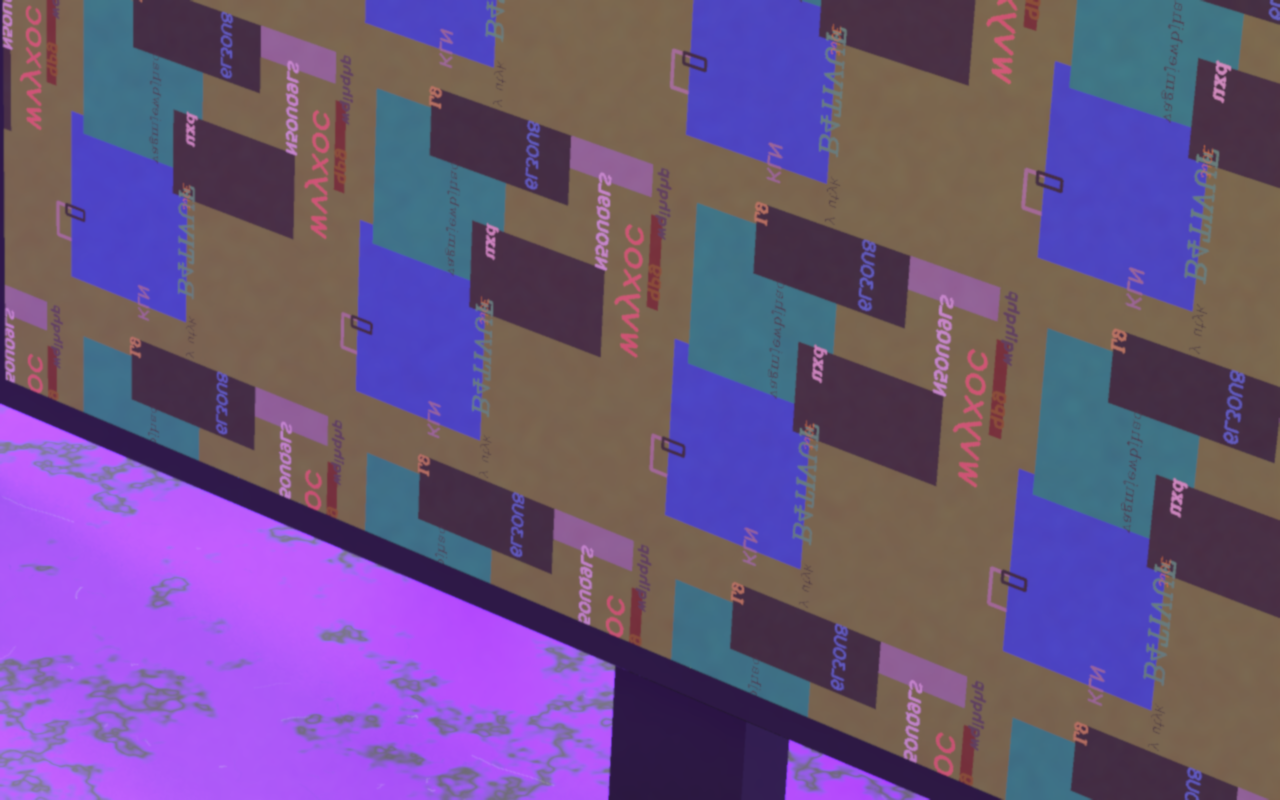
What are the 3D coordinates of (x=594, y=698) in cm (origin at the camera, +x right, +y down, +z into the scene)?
(-1.8, 11.5, 196.1)

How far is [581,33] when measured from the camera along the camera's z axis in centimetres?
159.6

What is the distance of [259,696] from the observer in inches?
76.79

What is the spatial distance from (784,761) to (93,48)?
1.113 ft

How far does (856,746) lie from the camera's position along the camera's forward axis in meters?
1.619

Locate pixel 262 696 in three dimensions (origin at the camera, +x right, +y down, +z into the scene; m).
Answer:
(-0.144, 0.113, 1.951)

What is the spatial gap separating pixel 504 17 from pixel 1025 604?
25.1cm

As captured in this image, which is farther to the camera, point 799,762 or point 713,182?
point 799,762

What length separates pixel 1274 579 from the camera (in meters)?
1.491

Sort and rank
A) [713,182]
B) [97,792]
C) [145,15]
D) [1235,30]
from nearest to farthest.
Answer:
[1235,30] → [713,182] → [145,15] → [97,792]

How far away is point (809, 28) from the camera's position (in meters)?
1.537

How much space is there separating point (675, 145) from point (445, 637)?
0.457 metres

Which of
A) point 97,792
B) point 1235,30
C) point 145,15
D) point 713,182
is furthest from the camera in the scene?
point 97,792

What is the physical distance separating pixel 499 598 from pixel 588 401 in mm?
91

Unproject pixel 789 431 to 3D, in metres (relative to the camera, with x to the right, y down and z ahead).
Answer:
(0.047, 0.010, 1.594)

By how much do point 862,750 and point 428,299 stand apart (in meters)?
0.209

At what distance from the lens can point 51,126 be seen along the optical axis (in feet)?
5.792

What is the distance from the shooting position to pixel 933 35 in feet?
4.946

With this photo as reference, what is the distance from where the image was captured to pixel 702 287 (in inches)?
62.89

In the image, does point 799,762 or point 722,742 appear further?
point 799,762

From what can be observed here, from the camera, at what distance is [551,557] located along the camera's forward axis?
66.05 inches

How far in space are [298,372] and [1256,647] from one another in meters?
0.380

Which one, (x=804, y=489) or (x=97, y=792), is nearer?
(x=804, y=489)
